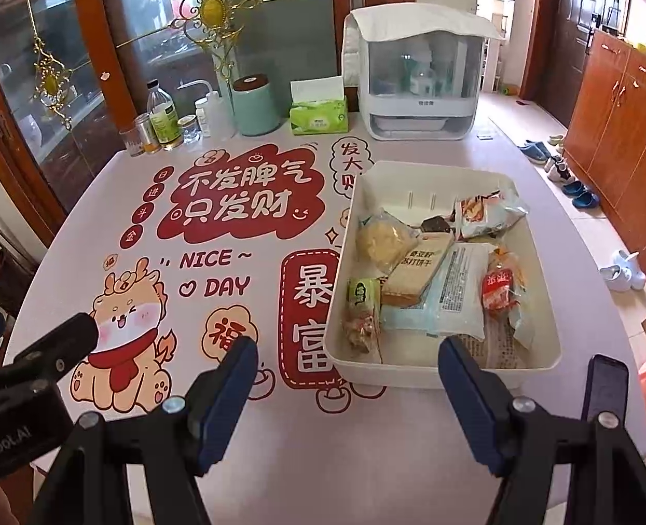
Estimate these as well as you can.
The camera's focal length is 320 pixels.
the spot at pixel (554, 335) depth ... 10 inches
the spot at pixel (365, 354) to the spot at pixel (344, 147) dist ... 18 inches
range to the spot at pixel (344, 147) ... 25 inches
